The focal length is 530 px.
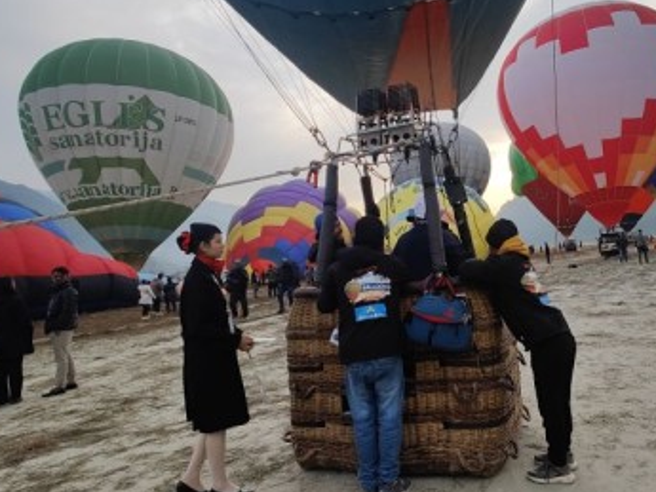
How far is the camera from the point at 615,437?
3.33 meters

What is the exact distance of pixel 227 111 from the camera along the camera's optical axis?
22.2 meters

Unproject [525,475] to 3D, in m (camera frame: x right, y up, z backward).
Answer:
(1.18, -1.36, -3.06)

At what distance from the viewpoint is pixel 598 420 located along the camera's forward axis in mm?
3677

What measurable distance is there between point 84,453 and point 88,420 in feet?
3.82

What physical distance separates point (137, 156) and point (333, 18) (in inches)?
507

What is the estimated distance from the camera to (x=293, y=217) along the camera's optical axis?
26212 millimetres

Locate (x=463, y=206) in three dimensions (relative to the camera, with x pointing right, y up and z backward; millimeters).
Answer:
(1099, 324, -4169)

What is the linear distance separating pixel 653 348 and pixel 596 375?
130 cm

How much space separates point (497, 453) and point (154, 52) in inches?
797

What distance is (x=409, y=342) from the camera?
10.7ft

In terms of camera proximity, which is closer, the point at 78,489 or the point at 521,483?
the point at 521,483

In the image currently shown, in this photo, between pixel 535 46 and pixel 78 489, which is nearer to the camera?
pixel 78 489

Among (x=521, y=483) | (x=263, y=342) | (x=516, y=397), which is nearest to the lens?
(x=521, y=483)

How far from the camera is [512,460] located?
3.32m

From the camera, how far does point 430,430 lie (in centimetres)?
326

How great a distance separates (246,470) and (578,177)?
15739mm

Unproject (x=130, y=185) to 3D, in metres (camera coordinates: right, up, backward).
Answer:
(-6.45, 2.09, -19.20)

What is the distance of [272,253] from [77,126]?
964cm

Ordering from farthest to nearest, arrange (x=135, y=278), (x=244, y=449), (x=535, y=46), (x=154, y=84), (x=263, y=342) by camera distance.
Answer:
(x=135, y=278), (x=154, y=84), (x=535, y=46), (x=263, y=342), (x=244, y=449)

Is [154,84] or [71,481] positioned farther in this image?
[154,84]

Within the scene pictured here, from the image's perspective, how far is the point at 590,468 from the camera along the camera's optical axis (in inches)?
117

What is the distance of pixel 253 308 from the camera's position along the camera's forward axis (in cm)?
1840
